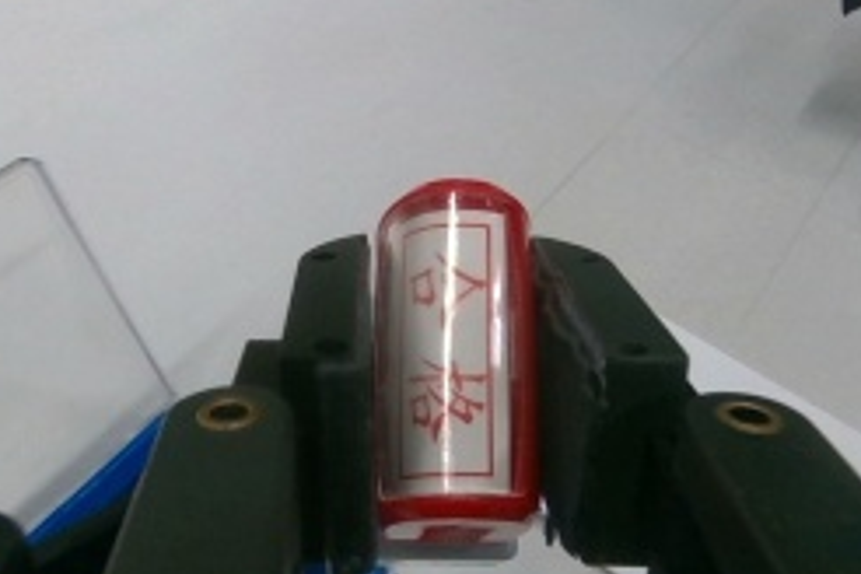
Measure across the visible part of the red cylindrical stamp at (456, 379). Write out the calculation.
True size ≈ 5.1 cm
Edges: (456, 180), (456, 547)
Size in pixels = 547 - 180 = 367 px
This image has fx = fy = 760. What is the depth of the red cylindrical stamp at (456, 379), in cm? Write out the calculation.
Distance from the camera = focal length · true size / size in pixels = 760 · 5.1 / 367 = 10.6 cm
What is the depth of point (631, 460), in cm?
8.5
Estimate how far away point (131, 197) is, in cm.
29.5
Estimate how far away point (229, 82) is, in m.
0.339
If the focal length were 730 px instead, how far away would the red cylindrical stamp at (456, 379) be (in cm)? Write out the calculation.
Distance from the camera = focal length · true size / size in pixels = 730 · 5.1 / 367 = 10.1 cm
